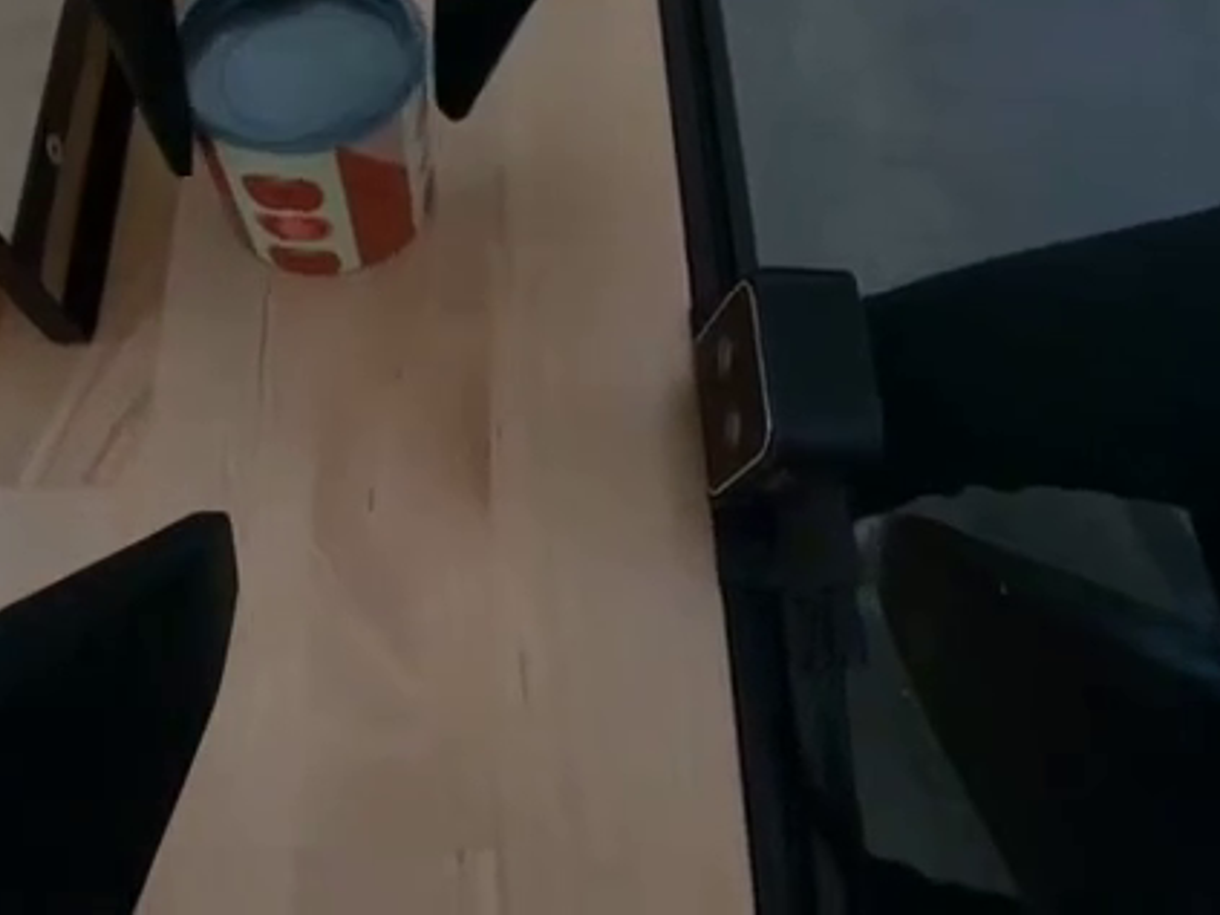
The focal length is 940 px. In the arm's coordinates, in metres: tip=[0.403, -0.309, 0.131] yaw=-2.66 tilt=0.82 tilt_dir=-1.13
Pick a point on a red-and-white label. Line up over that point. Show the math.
Red-and-white label: at (301, 206)
Spot straight below the gripper: (512, 726)
Error right in the picture ≈ -0.055 m
Error up in the picture ≈ 0.119 m
Picture right, in the arm's axes = (cos(yaw), sin(yaw)) = (cos(-2.66), sin(-2.66)) = (-0.886, -0.463)
Picture up, in the arm's axes = (-sin(yaw), cos(yaw)) = (0.463, -0.886)
Move = error right * picture right + error up * picture up = -0.055 * (-0.886, -0.463) + 0.119 * (0.463, -0.886) = (0.104, -0.080) m
Target = tip + move = (0.403, -0.309) + (0.104, -0.080) = (0.507, -0.389) m
Length of the move = sqrt(0.104^2 + (-0.080)^2) = 0.131 m
Lined up already (within 0.02 m)? 0.131 >= 0.02, so no
